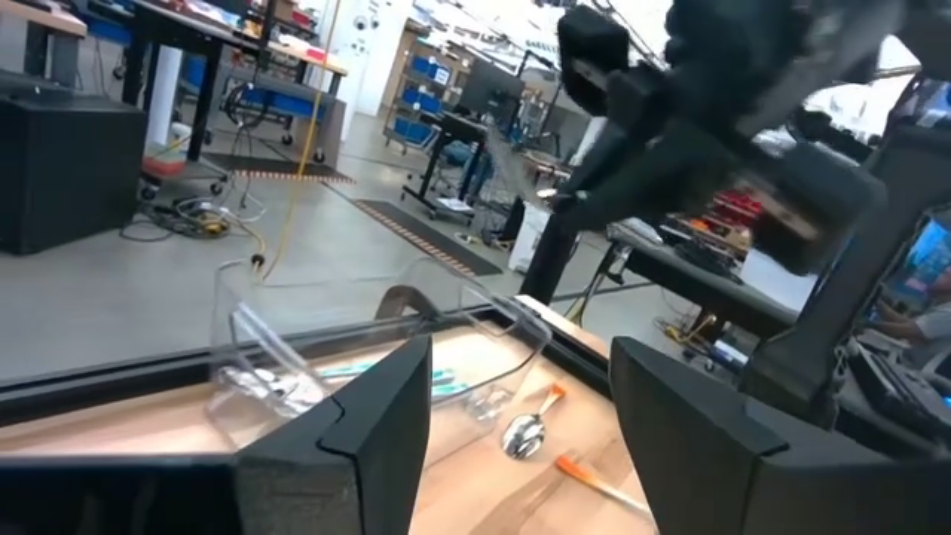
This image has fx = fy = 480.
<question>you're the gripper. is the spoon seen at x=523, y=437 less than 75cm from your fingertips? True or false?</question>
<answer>true</answer>
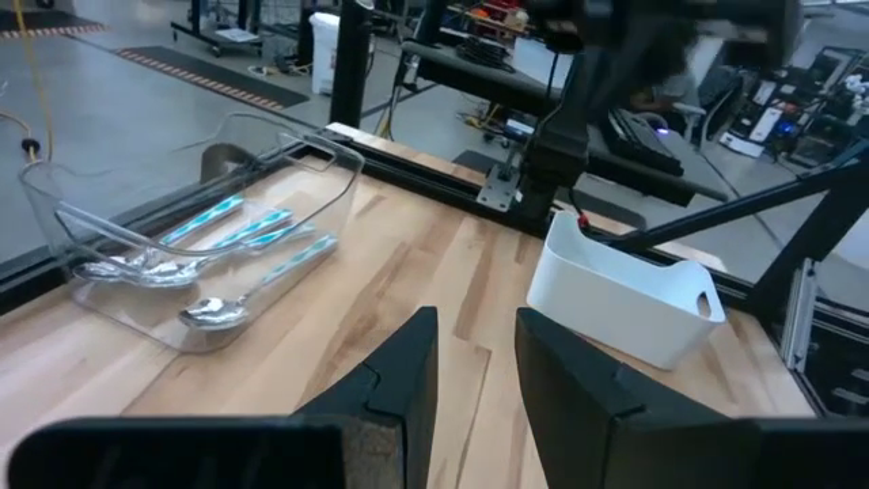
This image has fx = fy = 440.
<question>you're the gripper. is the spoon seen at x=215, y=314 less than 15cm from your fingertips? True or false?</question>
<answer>false</answer>
